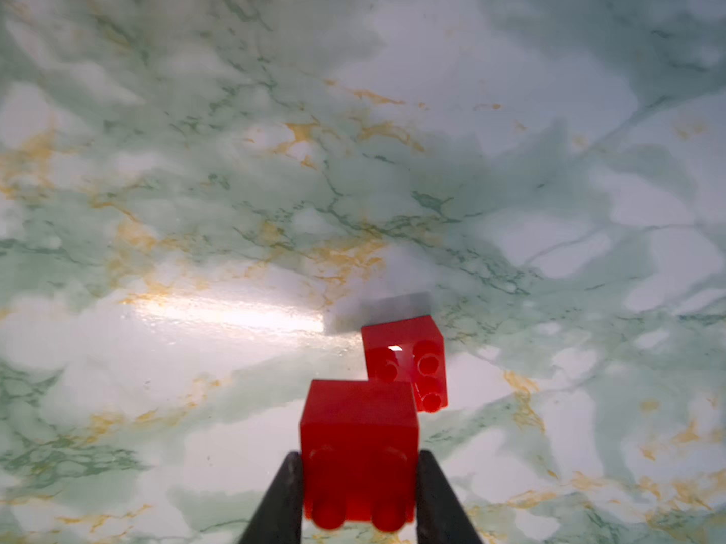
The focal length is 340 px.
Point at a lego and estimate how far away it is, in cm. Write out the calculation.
Pixel: (357, 424)
Edges: (301, 454), (417, 456)
Span in pixels = √((417 - 301)² + (456 - 454)²) = 116 px
Real span ≈ 2.9 cm
Depth = focal length · real span / span in pixels = 340 · 2.9 / 116 = 8.5 cm
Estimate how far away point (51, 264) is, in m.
0.133
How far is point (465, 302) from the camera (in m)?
0.149
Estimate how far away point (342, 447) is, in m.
0.085
